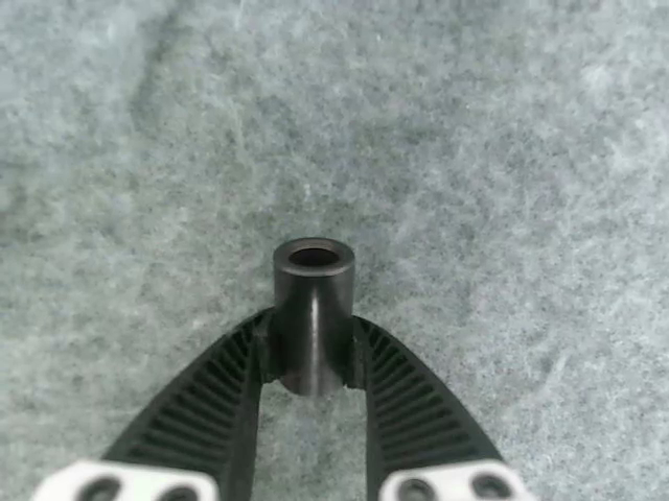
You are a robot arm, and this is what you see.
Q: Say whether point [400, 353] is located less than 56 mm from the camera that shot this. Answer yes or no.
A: no
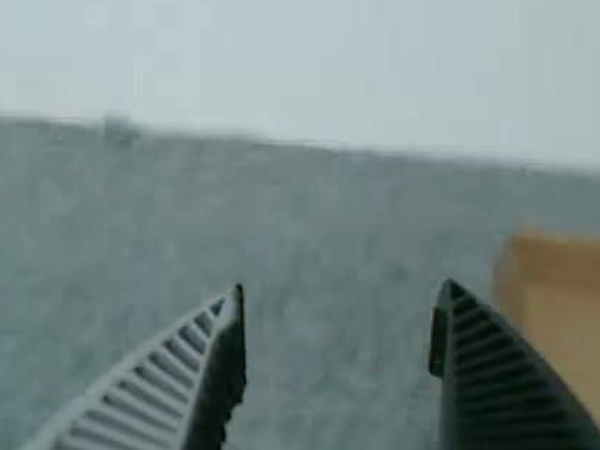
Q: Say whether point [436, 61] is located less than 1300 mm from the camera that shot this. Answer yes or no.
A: yes
